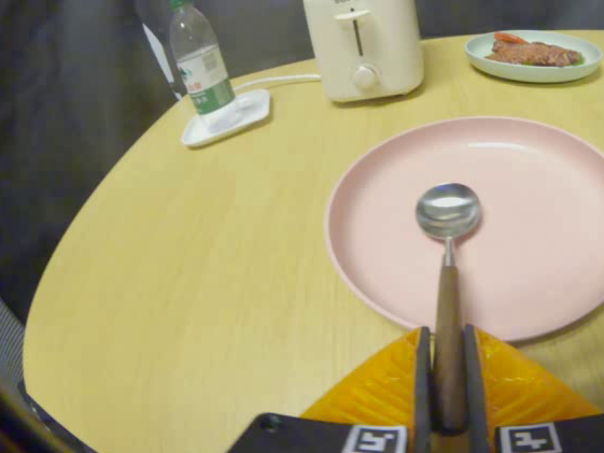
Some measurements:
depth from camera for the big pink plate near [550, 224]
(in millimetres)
About 195 mm
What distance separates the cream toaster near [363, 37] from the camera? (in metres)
About 0.349 m
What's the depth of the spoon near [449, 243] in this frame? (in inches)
About 8.2 in
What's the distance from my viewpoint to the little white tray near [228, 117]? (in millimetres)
About 508 mm
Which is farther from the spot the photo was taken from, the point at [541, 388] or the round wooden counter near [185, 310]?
The round wooden counter near [185, 310]
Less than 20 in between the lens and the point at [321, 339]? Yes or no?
Yes
